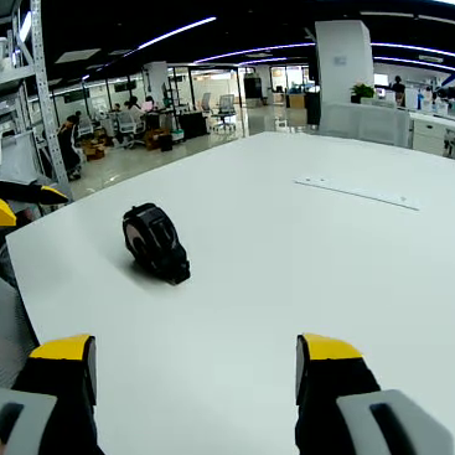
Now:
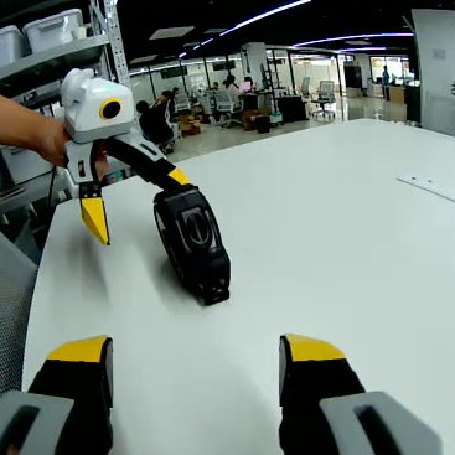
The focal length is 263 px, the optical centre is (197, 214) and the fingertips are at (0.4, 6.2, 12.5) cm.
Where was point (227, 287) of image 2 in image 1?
[188, 268]
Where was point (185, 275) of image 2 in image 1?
[157, 266]
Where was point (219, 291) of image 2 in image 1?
[183, 272]
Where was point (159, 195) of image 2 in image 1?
[129, 212]
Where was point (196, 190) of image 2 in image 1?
[155, 206]
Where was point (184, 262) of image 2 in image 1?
[155, 257]
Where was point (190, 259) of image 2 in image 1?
[160, 254]
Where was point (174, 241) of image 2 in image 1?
[148, 243]
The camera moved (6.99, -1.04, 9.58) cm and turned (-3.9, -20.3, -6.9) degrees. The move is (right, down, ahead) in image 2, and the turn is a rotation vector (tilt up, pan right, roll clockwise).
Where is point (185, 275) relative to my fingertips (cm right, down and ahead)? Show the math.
In image 1: (157, 266)
Lens distortion: small
Corrected for the turn = (157, 266) rotated by (3.9, 20.3, 6.9) degrees = (246, 248)
Shift in x = 246 − 185 = 61 px
Pixels from centre = 246 − 197 = 49 px
Depth = (focal length × move right − pixels from centre × move ahead) / shift = (263 × 6.99 − 49 × 9.58) / 61 = (1838.37 − 469.42) / 61 = 1368.95 / 61 = 22.4 cm
Right of the camera ≈ -1.1 cm
Down from the camera ≈ 5.4 cm
Offset = (right, down, depth) − fingertips = (-1.1, 5.4, 22.4) − (0.4, 6.2, 12.5) = (-1.5, -0.8, 9.9) cm
Would the fingertips close on that exact spot? no
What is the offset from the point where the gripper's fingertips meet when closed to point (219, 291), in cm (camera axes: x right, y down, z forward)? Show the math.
In image 1: (183, 272)
Lens distortion: small
Corrected for the turn = (183, 272) rotated by (3.9, 20.3, 6.9) degrees = (272, 259)
Shift in x = 272 − 219 = 53 px
Pixels from centre = 272 − 197 = 75 px
Depth = (focal length × move right − pixels from centre × move ahead) / shift = (263 × 6.99 − 75 × 9.58) / 53 = (1838.37 − 718.5) / 53 = 1119.87 / 53 = 21.1 cm
Right of the camera ≈ 1.8 cm
Down from the camera ≈ 6.4 cm
Offset = (right, down, depth) − fingertips = (1.8, 6.4, 21.1) − (0.4, 6.2, 12.5) = (1.4, 0.2, 8.6) cm
Would the fingertips close on that exact spot? no
